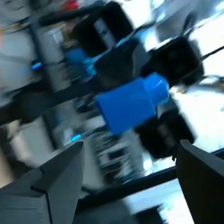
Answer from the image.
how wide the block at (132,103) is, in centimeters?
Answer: I'd say 2.9 cm.
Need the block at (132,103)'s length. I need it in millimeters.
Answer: That's around 53 mm.
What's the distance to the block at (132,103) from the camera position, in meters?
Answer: It's about 0.137 m away.
